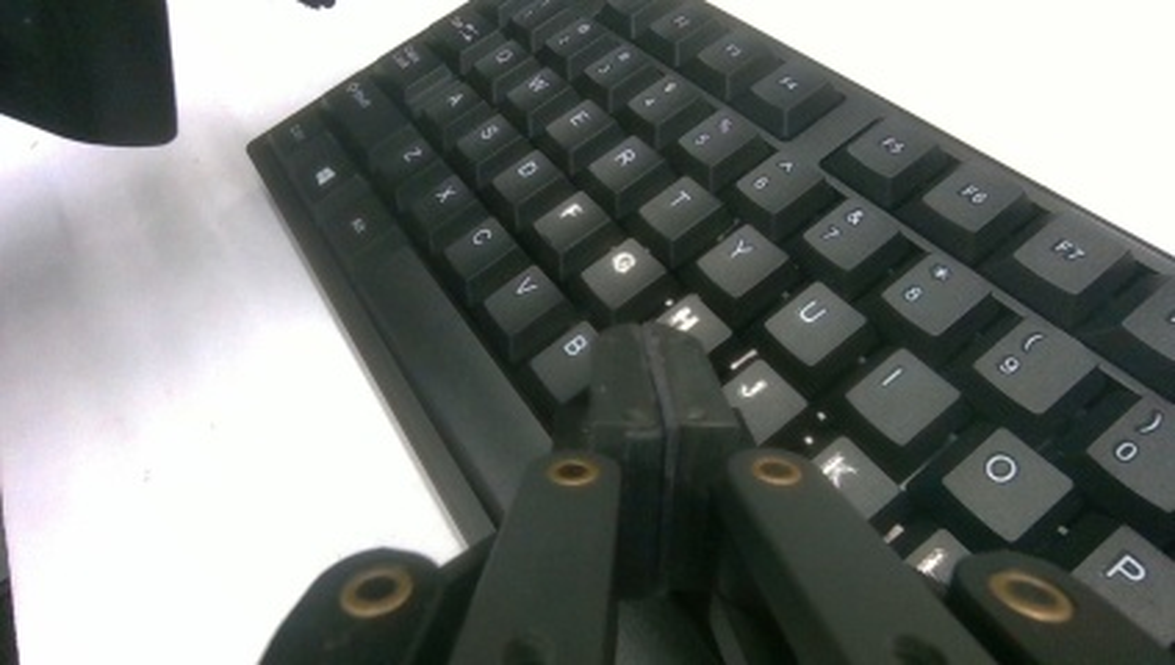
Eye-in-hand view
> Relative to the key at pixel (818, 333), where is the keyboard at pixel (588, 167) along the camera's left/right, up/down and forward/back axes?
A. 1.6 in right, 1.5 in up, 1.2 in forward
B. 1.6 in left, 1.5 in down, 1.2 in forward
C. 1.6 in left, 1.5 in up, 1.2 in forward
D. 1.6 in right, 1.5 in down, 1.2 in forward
C. 1.6 in left, 1.5 in up, 1.2 in forward
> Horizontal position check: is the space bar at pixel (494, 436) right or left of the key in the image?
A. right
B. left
B. left
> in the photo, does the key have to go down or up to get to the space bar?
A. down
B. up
A. down
